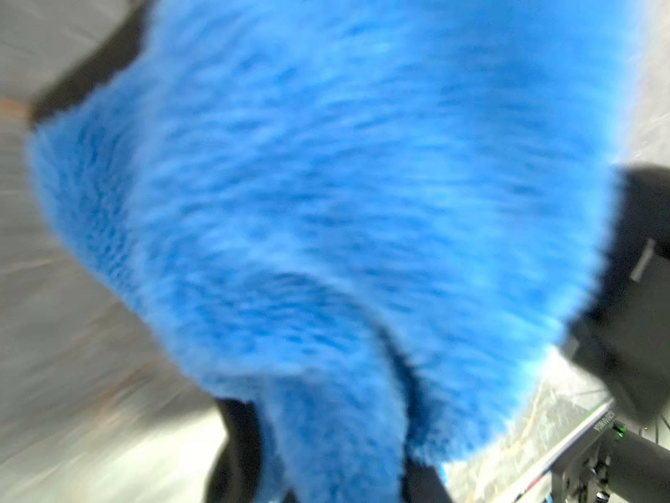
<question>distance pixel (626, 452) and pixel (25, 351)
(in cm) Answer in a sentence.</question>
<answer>The actual distance between pixel (626, 452) and pixel (25, 351) is close to 44.6 centimetres.</answer>
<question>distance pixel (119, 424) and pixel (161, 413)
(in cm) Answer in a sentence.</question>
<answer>The actual distance between pixel (119, 424) and pixel (161, 413) is close to 1.2 centimetres.</answer>
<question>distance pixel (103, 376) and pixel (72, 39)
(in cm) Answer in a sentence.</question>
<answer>The actual distance between pixel (103, 376) and pixel (72, 39) is close to 9.8 centimetres.</answer>
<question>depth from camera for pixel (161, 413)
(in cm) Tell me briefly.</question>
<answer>Pixel (161, 413) sits 10.8 centimetres from the camera.</answer>
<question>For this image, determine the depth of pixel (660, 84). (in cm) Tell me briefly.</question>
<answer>The picture puts pixel (660, 84) at a depth of 27.6 centimetres.</answer>
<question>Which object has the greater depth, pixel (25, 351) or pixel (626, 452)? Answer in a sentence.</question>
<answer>Of the pair pixel (25, 351) and pixel (626, 452), the one farther out is pixel (626, 452).</answer>
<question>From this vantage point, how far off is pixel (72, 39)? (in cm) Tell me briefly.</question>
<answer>The range from the camera to pixel (72, 39) is 8.7 centimetres.</answer>
